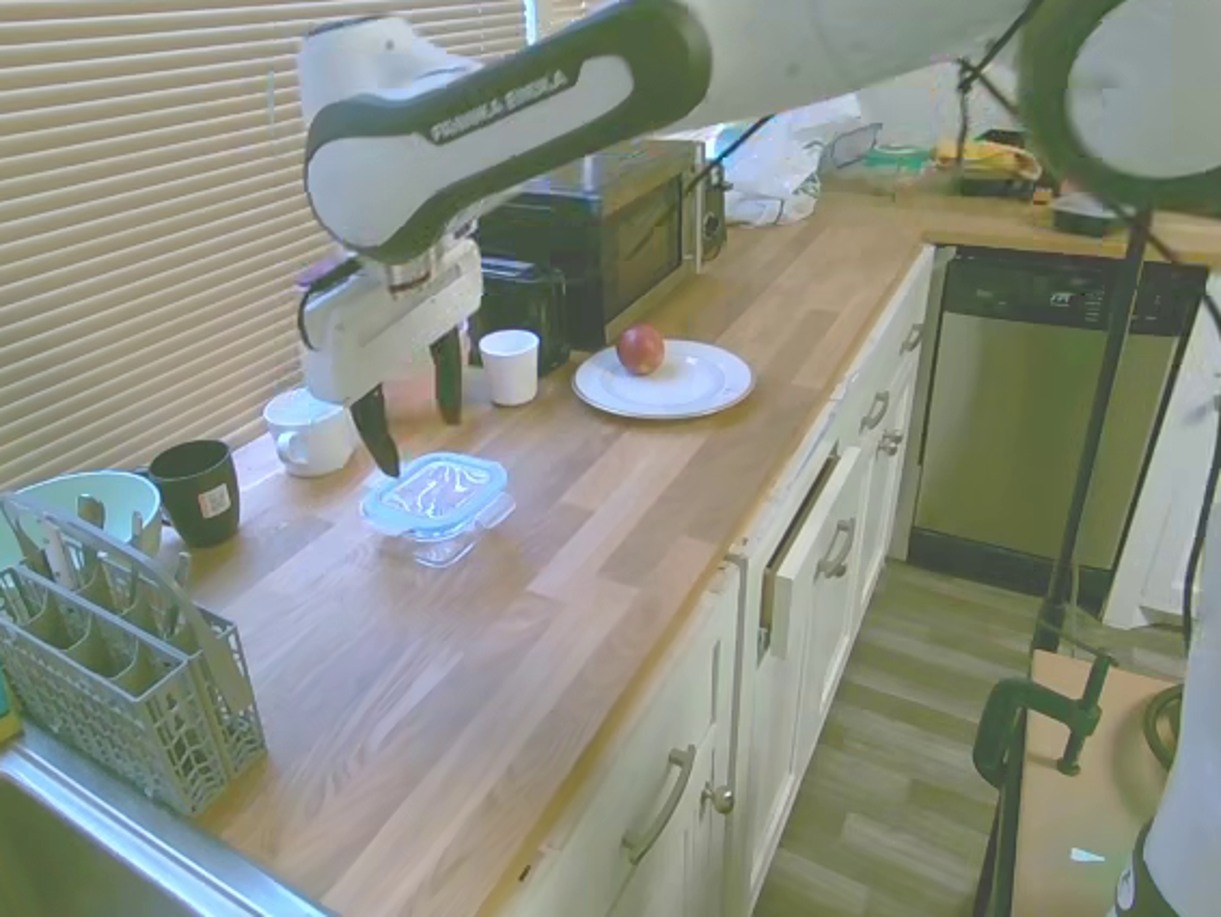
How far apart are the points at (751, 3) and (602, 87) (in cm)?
8.0
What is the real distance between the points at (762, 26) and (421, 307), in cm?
37.6
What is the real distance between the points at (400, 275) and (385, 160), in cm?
17.1
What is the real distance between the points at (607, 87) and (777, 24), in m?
0.09
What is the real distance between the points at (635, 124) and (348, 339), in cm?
29.8
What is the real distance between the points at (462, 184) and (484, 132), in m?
0.03
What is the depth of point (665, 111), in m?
0.43
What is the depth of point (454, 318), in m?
0.75
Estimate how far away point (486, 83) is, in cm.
44.8
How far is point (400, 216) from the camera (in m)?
0.50
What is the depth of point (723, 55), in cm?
41.9
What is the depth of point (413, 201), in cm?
48.9
